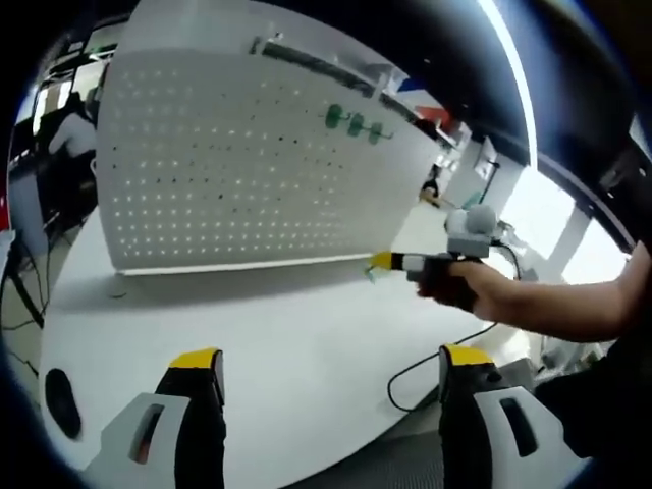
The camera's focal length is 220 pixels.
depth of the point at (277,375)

The point at (277,375) sits about 0.263 m away.

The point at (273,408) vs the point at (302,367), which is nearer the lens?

The point at (273,408) is nearer.

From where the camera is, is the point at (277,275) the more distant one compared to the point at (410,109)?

Nope.

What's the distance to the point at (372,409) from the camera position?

Maybe 0.253 m.

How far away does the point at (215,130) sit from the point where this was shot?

Depth: 0.237 m.

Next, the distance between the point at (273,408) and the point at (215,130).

0.379 m

